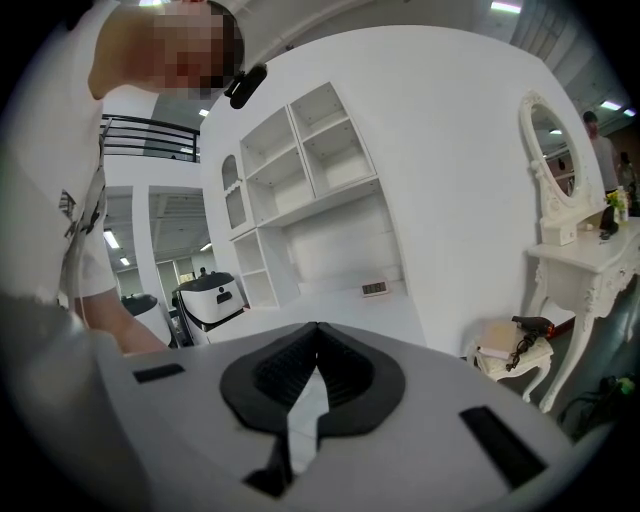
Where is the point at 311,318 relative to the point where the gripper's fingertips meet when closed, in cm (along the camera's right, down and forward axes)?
(-2.7, 24.4, 52.1)

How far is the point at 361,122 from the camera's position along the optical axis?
2.292 feet

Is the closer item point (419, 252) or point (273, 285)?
point (419, 252)

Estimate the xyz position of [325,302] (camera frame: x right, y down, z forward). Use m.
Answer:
(0.033, 0.274, 0.774)

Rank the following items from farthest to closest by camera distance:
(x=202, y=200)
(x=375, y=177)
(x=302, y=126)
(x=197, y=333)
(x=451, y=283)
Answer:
(x=202, y=200), (x=197, y=333), (x=302, y=126), (x=451, y=283), (x=375, y=177)

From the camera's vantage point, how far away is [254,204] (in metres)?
0.853

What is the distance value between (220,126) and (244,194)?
157.5 cm

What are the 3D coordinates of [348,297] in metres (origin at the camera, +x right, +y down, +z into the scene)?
(0.152, 0.242, 0.755)

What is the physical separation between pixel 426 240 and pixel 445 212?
0.171 m

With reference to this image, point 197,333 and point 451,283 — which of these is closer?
point 451,283

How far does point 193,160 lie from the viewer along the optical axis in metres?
1.746

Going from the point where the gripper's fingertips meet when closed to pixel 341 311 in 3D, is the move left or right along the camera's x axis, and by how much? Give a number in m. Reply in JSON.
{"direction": "right", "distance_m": 0.103}

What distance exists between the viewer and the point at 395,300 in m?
0.562

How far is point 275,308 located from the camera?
86.1 centimetres

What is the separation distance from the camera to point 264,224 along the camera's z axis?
2.738ft

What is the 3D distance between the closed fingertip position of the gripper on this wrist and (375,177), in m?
0.605

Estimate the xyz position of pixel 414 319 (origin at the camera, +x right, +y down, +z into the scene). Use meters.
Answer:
(0.297, 0.214, 0.400)

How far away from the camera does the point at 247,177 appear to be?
82.3 cm

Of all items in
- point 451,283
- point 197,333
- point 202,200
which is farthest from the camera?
point 202,200

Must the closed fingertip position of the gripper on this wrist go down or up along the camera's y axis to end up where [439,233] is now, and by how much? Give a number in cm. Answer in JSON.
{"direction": "up", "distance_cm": 14.0}

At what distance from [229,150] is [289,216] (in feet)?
2.289

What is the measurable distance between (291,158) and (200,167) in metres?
2.045

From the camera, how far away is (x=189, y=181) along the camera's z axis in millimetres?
1621

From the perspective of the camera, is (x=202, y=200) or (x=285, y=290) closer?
(x=285, y=290)

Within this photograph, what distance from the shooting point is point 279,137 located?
90.4cm

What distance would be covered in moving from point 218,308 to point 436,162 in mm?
1815

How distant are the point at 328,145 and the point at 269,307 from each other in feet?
3.298
